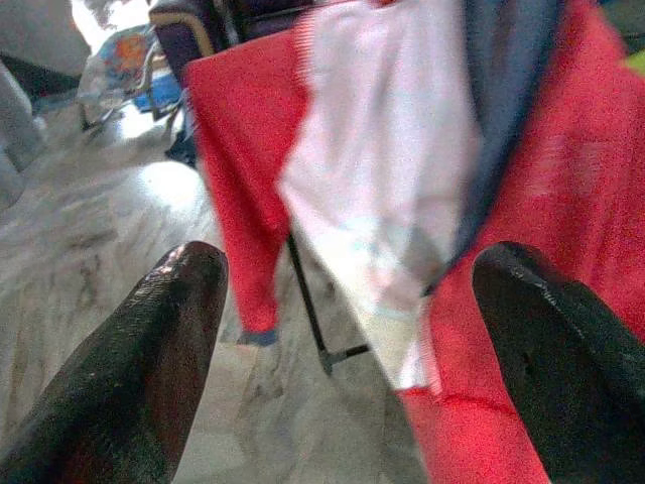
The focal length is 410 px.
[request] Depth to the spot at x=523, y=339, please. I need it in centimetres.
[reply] 8.0
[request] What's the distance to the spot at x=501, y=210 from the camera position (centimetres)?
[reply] 19.9
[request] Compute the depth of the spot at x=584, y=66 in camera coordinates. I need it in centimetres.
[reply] 15.4
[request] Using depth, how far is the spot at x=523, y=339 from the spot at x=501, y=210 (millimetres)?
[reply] 133
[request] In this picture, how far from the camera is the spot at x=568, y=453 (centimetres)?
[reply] 6.7
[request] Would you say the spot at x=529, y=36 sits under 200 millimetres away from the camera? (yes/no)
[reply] yes
